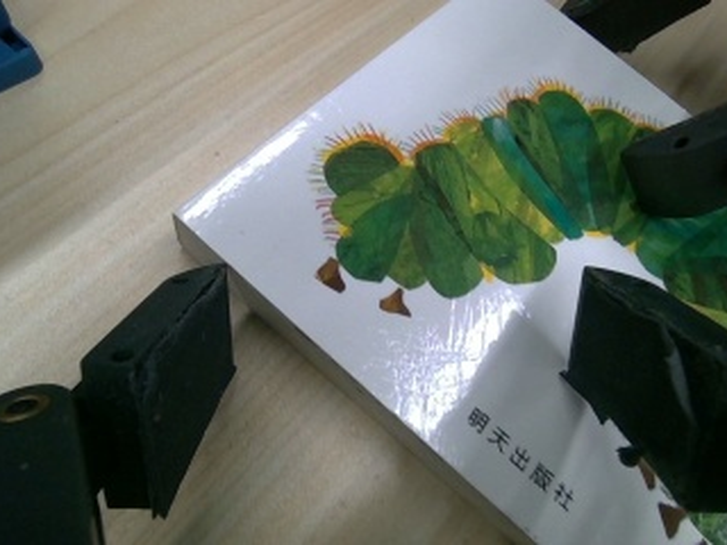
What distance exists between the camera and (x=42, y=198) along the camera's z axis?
0.107 meters

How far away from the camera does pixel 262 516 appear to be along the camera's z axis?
93mm

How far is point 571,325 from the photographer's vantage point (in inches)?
3.87

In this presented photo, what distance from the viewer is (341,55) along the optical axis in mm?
144

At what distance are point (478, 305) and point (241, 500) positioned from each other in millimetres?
59

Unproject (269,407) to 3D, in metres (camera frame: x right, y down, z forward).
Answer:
(-0.019, 0.028, 0.101)

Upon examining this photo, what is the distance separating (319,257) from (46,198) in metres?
0.066

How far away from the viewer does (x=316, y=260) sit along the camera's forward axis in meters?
0.091

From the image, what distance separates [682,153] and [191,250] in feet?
0.329

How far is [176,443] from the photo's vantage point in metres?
0.067

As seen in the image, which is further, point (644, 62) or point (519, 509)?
point (644, 62)

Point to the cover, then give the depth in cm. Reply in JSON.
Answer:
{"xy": [471, 214], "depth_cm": 10.2}

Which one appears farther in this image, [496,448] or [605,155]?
[605,155]

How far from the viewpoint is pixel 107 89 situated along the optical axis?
0.401 ft

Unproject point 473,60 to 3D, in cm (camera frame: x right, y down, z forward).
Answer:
(2.9, -5.7, 13.1)

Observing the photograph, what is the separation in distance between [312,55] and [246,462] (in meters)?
0.110

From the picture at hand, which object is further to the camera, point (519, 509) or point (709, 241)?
point (709, 241)

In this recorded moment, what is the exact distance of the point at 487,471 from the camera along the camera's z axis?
0.086 meters
